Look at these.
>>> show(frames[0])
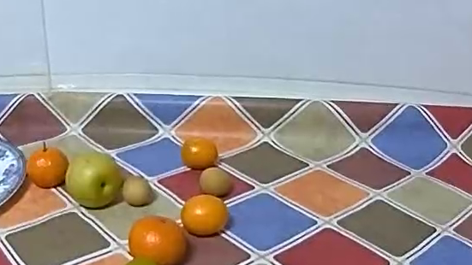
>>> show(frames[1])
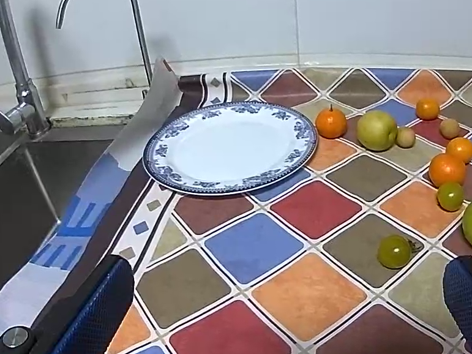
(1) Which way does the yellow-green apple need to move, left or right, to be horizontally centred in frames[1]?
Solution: left
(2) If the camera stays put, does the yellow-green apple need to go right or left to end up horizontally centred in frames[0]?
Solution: right
